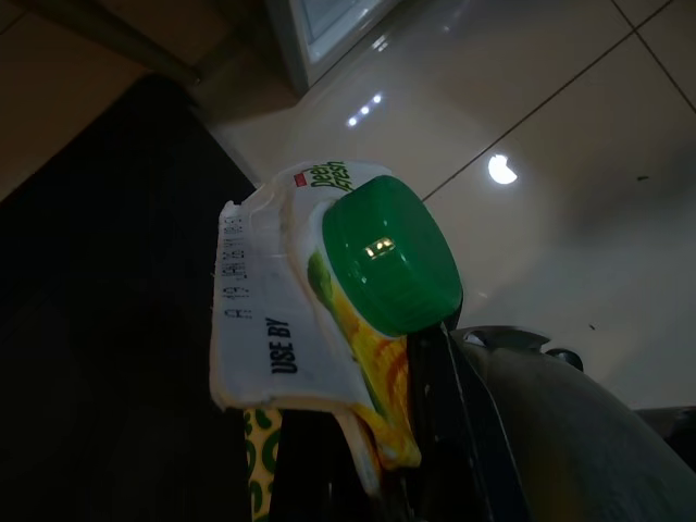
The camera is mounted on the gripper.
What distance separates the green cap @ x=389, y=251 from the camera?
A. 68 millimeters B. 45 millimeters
A. 68 millimeters
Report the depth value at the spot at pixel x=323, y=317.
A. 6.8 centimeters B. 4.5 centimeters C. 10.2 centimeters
A. 6.8 centimeters
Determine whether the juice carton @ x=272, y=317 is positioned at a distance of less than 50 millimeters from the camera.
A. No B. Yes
A. No
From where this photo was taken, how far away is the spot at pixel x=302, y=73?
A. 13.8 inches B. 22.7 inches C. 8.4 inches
B. 22.7 inches
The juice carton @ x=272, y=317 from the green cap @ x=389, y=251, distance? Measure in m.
0.020 meters.
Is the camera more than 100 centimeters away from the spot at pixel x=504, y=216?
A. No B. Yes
A. No
